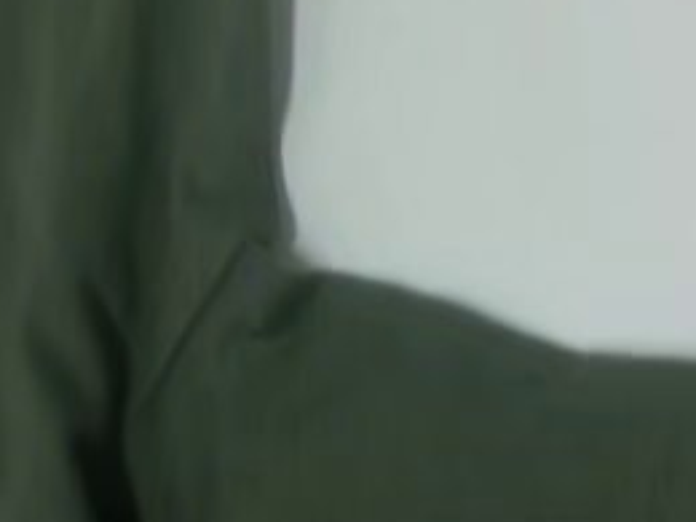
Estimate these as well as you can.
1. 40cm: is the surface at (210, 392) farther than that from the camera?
no
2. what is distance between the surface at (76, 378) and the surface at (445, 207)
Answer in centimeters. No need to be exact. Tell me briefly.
The distance from the surface at (76, 378) to the surface at (445, 207) is 7cm.
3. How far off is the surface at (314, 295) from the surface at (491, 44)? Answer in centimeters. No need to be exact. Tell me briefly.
The straight-line distance between the surface at (491, 44) and the surface at (314, 295) is 5cm.
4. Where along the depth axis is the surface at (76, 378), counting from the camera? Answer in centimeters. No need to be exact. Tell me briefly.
The surface at (76, 378) sits 26cm from the camera.
